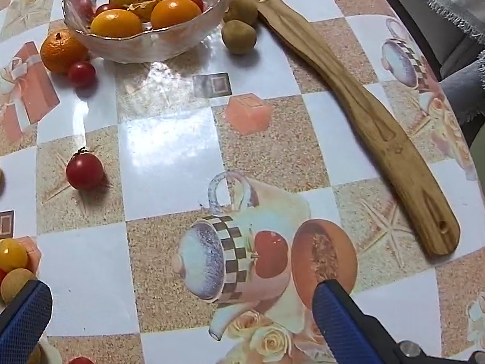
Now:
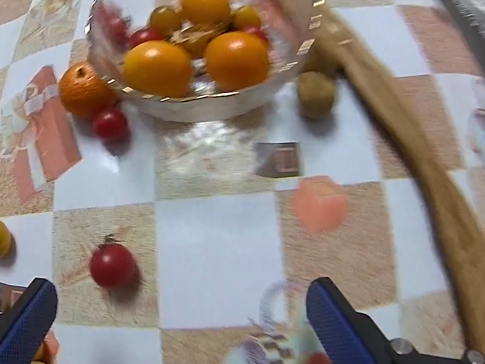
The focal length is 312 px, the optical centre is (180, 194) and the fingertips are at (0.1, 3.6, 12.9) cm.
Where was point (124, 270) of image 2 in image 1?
[94, 173]
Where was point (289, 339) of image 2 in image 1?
[235, 220]
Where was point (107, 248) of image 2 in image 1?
[79, 156]
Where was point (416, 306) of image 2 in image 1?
[351, 191]
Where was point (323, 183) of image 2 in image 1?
[249, 99]
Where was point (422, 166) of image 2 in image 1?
[333, 79]
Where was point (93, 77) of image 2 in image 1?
[68, 38]
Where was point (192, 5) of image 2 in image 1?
out of view
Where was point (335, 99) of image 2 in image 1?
[257, 40]
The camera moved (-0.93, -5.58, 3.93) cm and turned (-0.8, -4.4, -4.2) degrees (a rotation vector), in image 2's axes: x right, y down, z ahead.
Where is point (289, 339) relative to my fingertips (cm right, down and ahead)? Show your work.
In image 1: (235, 220)
Lens distortion: too large to triangulate
Estimated depth ≈ 13.3 cm
Right of the camera ≈ 5.3 cm
Down from the camera ≈ 7.1 cm
Offset = (right, down, depth) - fingertips = (5.3, 7.1, 13.3) - (0.1, 3.6, 12.9) = (5.2, 3.5, 0.4) cm
Would the fingertips close on that exact spot? no
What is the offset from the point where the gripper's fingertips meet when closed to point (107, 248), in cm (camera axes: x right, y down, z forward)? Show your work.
In image 1: (79, 156)
Lens distortion: small
With the camera's turn undone = (79, 156) rotated by (0.8, 4.4, 4.2) degrees = (108, 146)
Parallax in y = 146 - 248 = -102 px
Pixels from centre = 146 - 194 = -48 px
Depth = (focal length × move down - pixels from centre × move ahead) / parallax = (312 × (-5.58) - (-48) × 3.93) / (-102) = (-1740.96 - (-188.64)) / (-102) = -1552.32 / (-102) = 15.2 cm
Right of the camera ≈ -3.7 cm
Down from the camera ≈ 2.7 cm
Offset = (right, down, depth) - fingertips = (-3.7, 2.7, 15.2) - (0.1, 3.6, 12.9) = (-3.8, -0.9, 2.3) cm
Would the fingertips close on that exact spot? no
